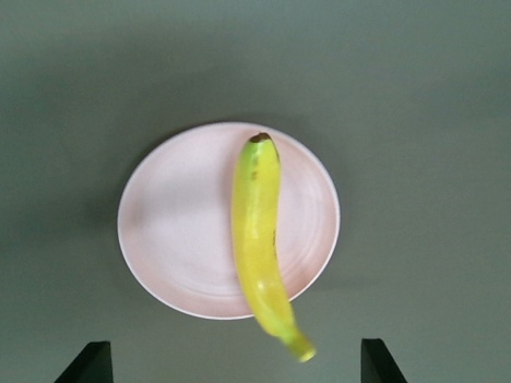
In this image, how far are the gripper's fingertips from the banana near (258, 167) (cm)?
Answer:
19.0 cm
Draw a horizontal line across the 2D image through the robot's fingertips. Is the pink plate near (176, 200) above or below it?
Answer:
above
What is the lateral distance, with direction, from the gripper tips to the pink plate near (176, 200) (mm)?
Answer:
66 mm to the left
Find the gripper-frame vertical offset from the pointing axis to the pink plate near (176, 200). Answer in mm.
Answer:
29 mm up
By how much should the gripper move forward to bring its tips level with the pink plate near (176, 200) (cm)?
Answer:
22.1 cm
